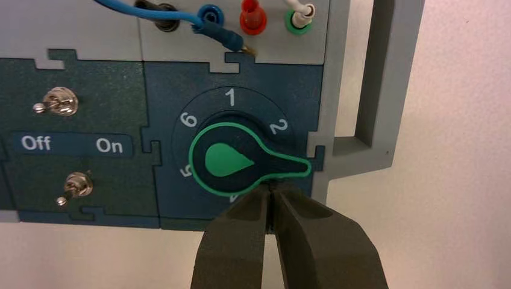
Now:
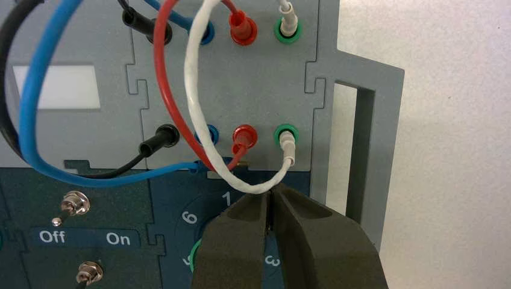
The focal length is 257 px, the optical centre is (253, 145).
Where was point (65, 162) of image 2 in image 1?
[50, 51]
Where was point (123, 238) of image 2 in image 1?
[114, 144]
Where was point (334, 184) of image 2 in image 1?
[339, 119]
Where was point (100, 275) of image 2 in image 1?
[89, 187]
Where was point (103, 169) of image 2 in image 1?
[94, 61]
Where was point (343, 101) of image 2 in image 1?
[353, 25]
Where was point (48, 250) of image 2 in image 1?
[32, 158]
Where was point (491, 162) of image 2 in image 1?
[502, 97]
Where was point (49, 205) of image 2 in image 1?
[31, 104]
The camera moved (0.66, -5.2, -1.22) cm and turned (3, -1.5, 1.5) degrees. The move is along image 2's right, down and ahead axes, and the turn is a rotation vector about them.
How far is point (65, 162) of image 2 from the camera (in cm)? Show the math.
Match in image 1: (50, 51)
Lens distortion: small
With the camera's turn undone = (50, 51) rotated by (-3, 1.5, -1.5) degrees = (62, 73)
Parallax in y = 73 - 162 = -89 px
Pixels from centre = 73 - 145 = -72 px
Depth = (focal length * move down - pixels from centre * move ahead) / parallax = (257 * (-5.2) - (-72) * (-1.22)) / (-89) = (-1336.4 - 87.84) / (-89) = -1424.24 / (-89) = 16.0 cm
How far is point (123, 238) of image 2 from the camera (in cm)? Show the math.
Match in image 1: (114, 144)
Lens distortion: small
With the camera's turn undone = (114, 144) rotated by (-3, 1.5, -1.5) degrees = (123, 161)
Parallax in y = 161 - 238 = -77 px
Pixels from centre = 161 - 145 = 16 px
Depth = (focal length * move down - pixels from centre * move ahead) / parallax = (257 * (-5.2) - 16 * (-1.22)) / (-77) = (-1336.4 - (-19.52)) / (-77) = -1316.88 / (-77) = 17.1 cm
